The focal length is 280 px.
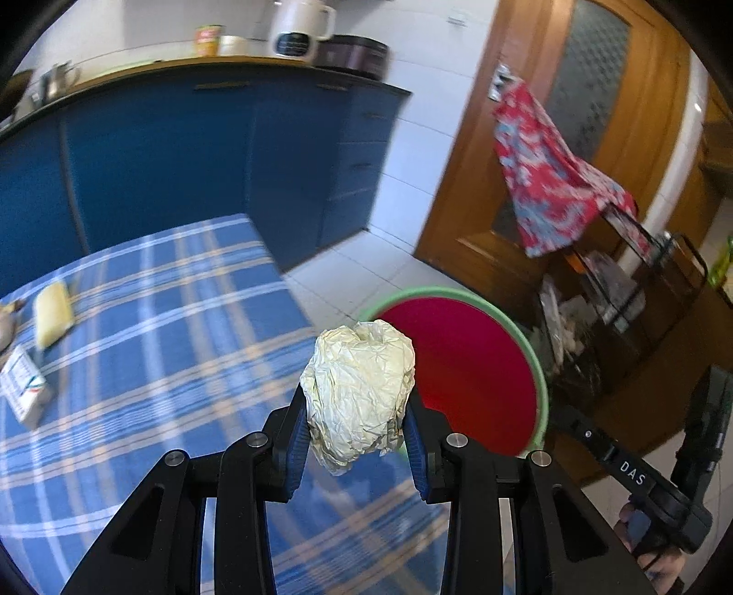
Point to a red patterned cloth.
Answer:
(545,174)

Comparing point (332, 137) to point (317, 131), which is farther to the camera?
point (332, 137)

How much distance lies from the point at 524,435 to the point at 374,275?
3.404ft

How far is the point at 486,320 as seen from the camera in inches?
14.20

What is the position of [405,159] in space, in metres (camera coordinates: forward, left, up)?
(1.168, -0.212, 0.711)

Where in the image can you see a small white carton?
(25, 389)

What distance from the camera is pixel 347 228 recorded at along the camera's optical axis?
1325mm

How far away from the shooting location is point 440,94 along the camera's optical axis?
89.8 centimetres

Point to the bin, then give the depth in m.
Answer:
(481, 366), 0.387 m

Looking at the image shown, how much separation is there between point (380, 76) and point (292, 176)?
2.271 feet

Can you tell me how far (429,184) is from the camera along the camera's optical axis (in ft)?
3.876

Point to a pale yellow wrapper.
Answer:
[54,314]

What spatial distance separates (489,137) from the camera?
879mm

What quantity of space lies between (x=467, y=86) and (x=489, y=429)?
1211 millimetres

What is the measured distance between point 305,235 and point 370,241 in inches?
17.31

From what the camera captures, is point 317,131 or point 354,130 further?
point 354,130

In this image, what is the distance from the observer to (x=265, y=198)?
787 millimetres

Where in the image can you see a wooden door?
(527,92)

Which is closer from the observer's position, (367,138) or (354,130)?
(354,130)

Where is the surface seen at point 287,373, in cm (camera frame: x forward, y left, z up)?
(21.5, 5.7, -4.8)

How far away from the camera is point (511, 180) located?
818mm

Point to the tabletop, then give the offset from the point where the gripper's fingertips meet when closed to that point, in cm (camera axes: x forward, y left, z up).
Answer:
[161, 348], offset (6.7, 17.0, 0.4)

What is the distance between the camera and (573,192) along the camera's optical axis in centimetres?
60.8
